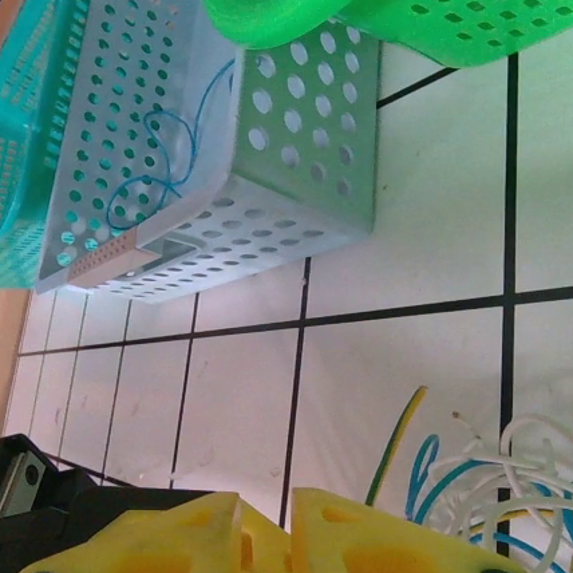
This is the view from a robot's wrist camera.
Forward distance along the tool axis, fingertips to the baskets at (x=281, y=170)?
125 mm
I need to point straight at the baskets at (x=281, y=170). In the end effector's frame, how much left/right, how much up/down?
Right: 8 mm, up: 37 mm
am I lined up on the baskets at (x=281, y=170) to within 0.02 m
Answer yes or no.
No
